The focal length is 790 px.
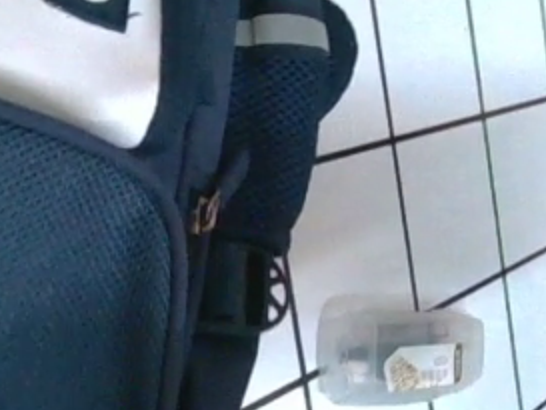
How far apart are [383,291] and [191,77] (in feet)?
0.753

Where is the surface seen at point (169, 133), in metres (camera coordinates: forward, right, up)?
(0.227, -0.030, 0.021)

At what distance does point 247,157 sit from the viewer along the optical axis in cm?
27.9

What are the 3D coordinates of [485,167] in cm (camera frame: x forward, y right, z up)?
(51.8, 12.9, 2.3)

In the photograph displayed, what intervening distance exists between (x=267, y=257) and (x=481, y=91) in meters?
0.280

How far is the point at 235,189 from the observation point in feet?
0.868

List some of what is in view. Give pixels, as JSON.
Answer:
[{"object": "small clear packet", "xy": [397, 349]}]

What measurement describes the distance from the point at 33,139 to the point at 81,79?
0.026 m

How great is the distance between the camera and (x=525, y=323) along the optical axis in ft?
1.801

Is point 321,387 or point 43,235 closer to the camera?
point 43,235

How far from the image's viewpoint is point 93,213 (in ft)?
0.665

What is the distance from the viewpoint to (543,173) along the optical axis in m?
0.575

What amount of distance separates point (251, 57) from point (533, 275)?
0.337 m

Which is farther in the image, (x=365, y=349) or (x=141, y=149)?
(x=365, y=349)

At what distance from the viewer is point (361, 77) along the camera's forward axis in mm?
425

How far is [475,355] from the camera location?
464 mm

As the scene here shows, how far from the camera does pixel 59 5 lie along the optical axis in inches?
8.09

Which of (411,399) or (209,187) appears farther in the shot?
(411,399)
